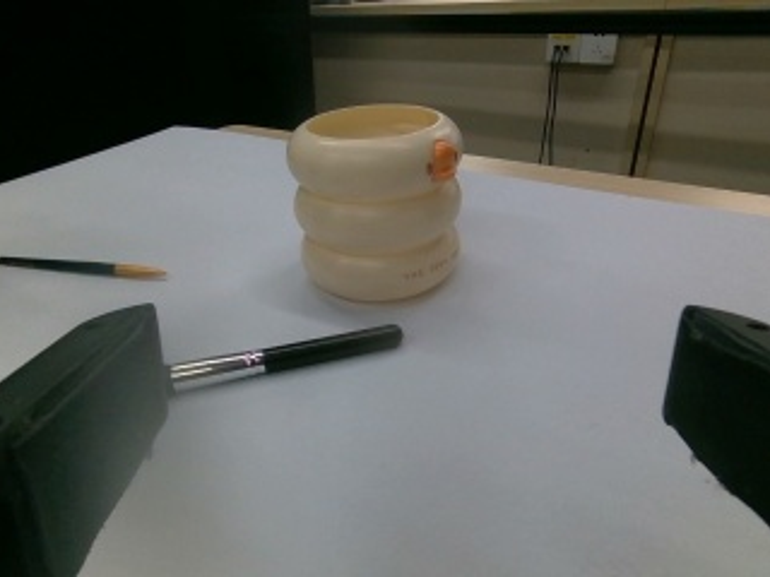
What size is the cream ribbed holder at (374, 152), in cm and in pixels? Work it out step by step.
Real size ≈ 9.6 cm
Opposite edges: (294, 201), (458, 201)
Apparent size = 458 − 294 = 164 px
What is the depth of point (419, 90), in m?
1.66
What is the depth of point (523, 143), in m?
1.57
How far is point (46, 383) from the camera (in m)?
0.06
